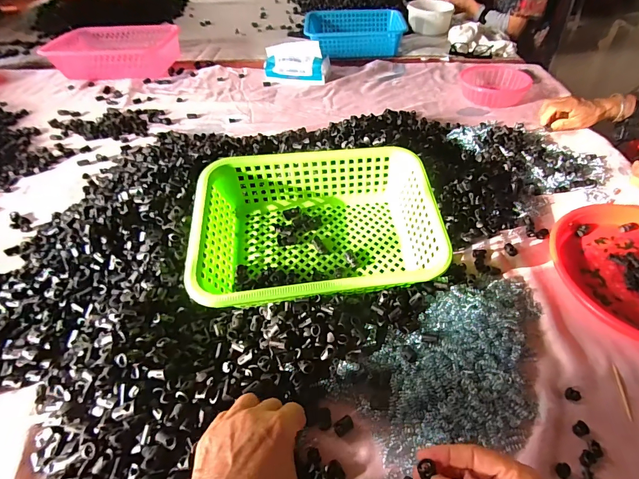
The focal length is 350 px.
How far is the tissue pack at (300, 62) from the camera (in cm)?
92.2
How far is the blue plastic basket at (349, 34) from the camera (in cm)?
109.4
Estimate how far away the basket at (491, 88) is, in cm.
89.9
